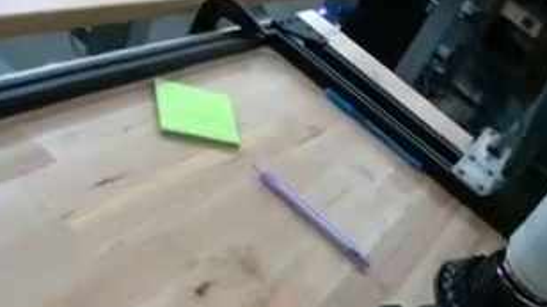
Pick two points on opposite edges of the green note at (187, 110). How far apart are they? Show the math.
Physical size ~ 7.4 cm
Endpoints: (156, 104), (235, 120)
Size in pixels = sqrt((235 - 156)**2 + (120 - 104)**2) = 81 px
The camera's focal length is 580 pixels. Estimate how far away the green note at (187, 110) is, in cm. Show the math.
Depth = focal length * physical size / size in pixels = 580 * 7.4 / 81 = 53.0 cm
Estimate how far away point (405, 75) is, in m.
2.26
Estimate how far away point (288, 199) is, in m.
0.53
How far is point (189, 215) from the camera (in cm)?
46.0
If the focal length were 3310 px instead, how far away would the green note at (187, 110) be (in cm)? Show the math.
Depth = focal length * physical size / size in pixels = 3310 * 7.4 / 81 = 302.4 cm
